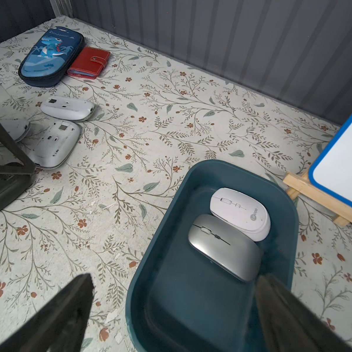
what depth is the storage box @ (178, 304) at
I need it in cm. 26.3 centimetres
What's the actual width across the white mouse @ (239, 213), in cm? 5.3 centimetres
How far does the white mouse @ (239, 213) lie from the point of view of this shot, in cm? 30.0 centimetres
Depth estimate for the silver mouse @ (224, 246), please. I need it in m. 0.278 metres
